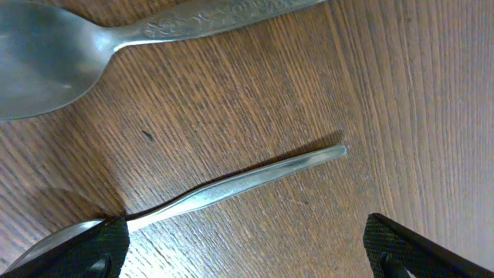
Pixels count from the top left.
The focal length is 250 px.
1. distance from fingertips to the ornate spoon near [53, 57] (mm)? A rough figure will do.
82 mm
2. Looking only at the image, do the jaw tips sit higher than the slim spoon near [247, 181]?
no
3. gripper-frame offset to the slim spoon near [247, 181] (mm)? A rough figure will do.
1 mm to the right / 7 mm up / 20 mm forward
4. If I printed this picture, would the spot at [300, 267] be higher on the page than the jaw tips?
no
